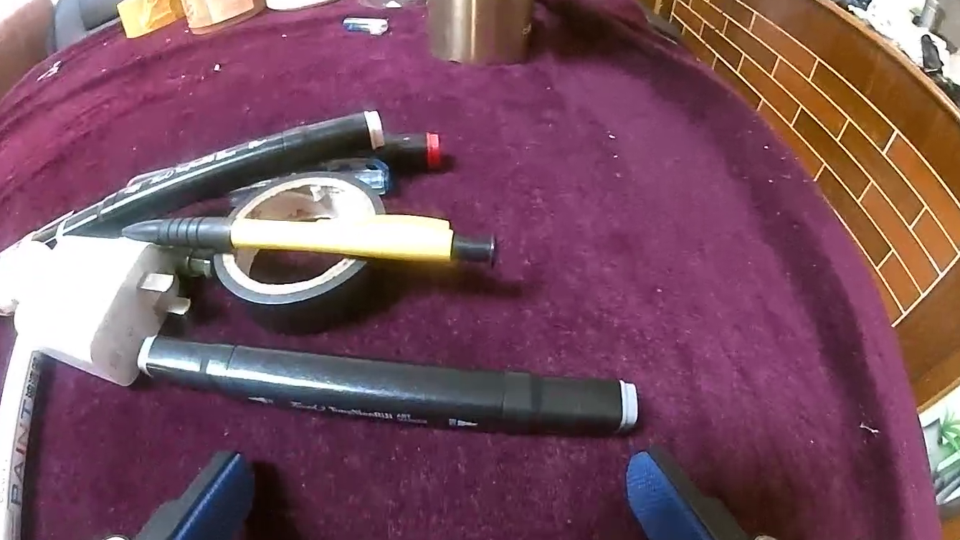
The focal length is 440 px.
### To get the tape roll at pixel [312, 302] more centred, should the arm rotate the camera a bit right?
no

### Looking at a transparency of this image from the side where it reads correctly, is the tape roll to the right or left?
left

